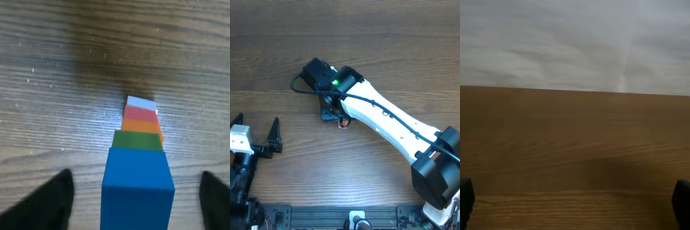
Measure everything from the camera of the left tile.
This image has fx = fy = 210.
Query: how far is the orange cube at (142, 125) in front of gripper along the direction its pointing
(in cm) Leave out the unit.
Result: 4.1
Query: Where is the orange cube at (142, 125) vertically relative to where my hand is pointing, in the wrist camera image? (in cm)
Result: up: 0.7
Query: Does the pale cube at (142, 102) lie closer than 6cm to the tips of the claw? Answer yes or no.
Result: no
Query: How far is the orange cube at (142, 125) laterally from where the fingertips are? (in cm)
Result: right: 0.3
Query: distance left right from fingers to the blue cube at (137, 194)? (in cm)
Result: right: 0.1
